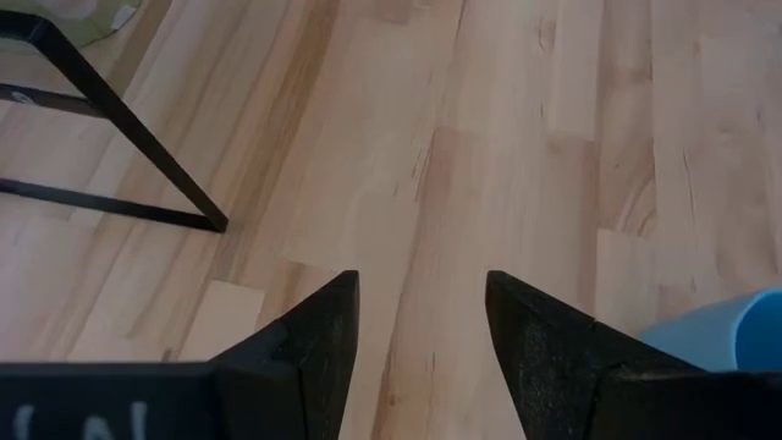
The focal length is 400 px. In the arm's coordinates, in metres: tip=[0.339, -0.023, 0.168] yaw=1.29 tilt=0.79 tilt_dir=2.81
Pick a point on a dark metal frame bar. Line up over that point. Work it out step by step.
Dark metal frame bar: pixel (28, 28)
Going straight down, the gripper lands at: (398, 363)
Gap right in the image ≈ -0.133 m
Gap up in the image ≈ 0.086 m
Image right, in the arm's axes = (cos(yaw), sin(yaw)) = (cos(1.29), sin(1.29)) = (0.277, 0.961)
Image up, in the arm's axes = (-sin(yaw), cos(yaw)) = (-0.961, 0.277)
Move = gap right × image right + gap up × image up = -0.133 × (0.277, 0.961) + 0.086 × (-0.961, 0.277) = (-0.119, -0.104) m
Target = tip + move = (0.339, -0.023) + (-0.119, -0.104) = (0.220, -0.127) m
Length of the move = √((-0.119)² + (-0.104)²) = 0.158 m
Already lined up (within 0.02 m)? 0.158 ≥ 0.02, so no
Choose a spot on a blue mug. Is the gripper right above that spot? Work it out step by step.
Blue mug: pixel (723, 336)
Going straight down, the gripper lands at: (398, 363)
Gap right in the image ≈ 0.154 m
Gap up in the image ≈ 0.002 m
Image right, in the arm's axes = (cos(yaw), sin(yaw)) = (cos(1.29), sin(1.29)) = (0.277, 0.961)
Image up, in the arm's axes = (-sin(yaw), cos(yaw)) = (-0.961, 0.277)
Move = gap right × image right + gap up × image up = 0.154 × (0.277, 0.961) + 0.002 × (-0.961, 0.277) = (0.041, 0.149) m
Target = tip + move = (0.339, -0.023) + (0.041, 0.149) = (0.380, 0.126) m
Length of the move = √(0.041² + 0.149²) = 0.155 m
Lined up (within 0.02 m)? 0.155 ≥ 0.02, so no
